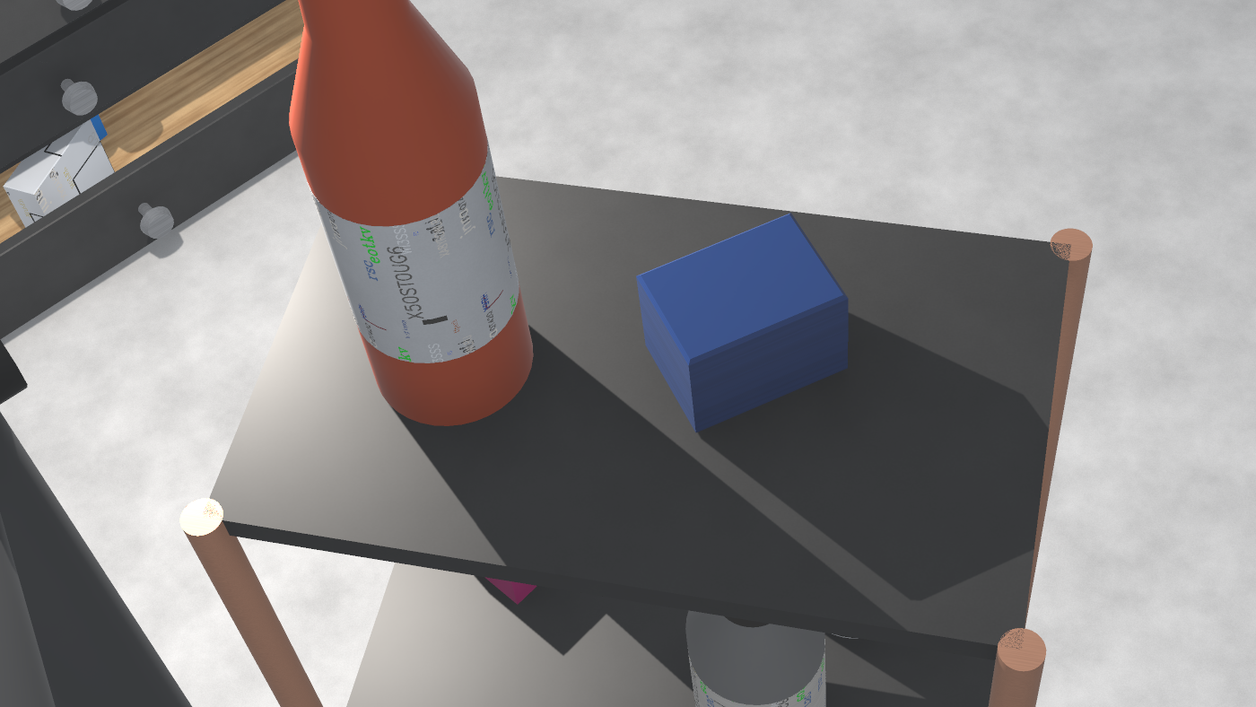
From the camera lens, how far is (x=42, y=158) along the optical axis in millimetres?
1555

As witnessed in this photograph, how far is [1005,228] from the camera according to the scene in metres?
1.54

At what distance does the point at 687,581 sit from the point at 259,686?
2.578ft

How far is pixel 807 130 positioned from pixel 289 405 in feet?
3.23

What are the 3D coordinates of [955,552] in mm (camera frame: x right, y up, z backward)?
(111, -68, -644)

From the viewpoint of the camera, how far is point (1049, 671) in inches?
51.71

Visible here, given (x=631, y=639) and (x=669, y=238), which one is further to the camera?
(x=631, y=639)

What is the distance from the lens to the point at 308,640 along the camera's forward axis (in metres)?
1.38

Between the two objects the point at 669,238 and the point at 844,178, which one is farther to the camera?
the point at 844,178

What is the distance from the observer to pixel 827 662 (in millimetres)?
856

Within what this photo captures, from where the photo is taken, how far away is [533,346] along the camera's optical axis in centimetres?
71.0

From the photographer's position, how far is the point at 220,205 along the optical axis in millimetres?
1633

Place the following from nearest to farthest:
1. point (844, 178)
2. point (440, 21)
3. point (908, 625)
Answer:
point (908, 625)
point (844, 178)
point (440, 21)

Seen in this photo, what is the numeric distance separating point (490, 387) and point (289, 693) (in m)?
0.18

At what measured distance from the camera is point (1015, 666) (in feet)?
2.03

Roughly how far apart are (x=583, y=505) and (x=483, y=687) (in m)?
0.23

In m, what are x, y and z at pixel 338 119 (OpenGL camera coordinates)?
(-0.087, 0.070, -0.571)
